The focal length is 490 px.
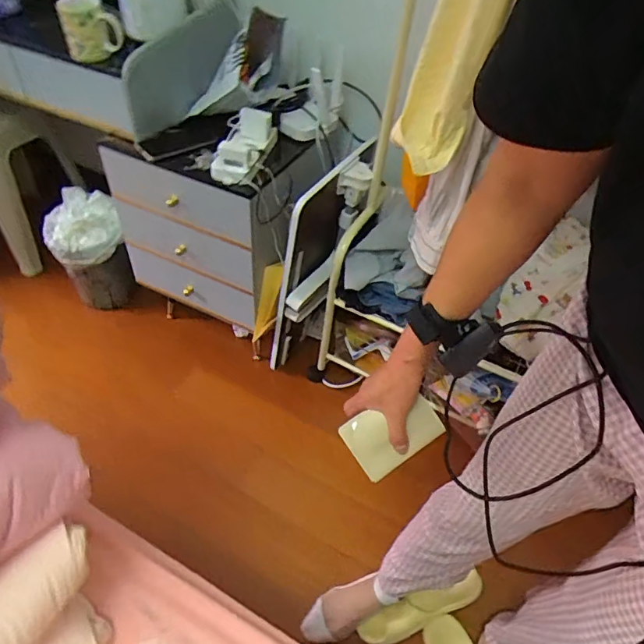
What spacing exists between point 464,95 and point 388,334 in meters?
0.628

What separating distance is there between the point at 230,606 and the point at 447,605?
0.601 metres

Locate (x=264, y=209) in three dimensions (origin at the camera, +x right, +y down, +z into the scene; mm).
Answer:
(-124, -244, 1066)

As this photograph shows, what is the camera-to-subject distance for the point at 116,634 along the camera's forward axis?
547 mm

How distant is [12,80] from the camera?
111.9 cm

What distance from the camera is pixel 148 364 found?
1.441 m

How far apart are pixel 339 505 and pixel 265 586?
24.2cm

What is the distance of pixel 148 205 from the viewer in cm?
113.1

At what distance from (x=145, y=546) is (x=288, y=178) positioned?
775 mm

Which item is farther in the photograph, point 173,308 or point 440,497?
point 173,308

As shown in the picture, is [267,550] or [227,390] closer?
[267,550]

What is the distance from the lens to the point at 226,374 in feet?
4.648

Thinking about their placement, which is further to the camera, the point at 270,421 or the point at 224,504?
the point at 270,421

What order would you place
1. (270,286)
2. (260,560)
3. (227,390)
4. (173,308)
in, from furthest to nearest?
(173,308) → (227,390) → (270,286) → (260,560)

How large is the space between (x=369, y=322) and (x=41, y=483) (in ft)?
2.713

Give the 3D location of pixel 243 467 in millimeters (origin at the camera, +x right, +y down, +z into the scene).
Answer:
(-190, 353, 1195)

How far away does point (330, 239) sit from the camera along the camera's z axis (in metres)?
1.215

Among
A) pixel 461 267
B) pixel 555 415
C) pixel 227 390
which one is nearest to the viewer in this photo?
pixel 461 267

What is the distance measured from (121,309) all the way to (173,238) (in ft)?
1.566

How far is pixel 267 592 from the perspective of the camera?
1.012m

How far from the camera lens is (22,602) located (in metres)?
0.439

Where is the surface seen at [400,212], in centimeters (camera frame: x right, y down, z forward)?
(17.2, -24.0, 108.0)

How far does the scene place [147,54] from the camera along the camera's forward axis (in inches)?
39.55
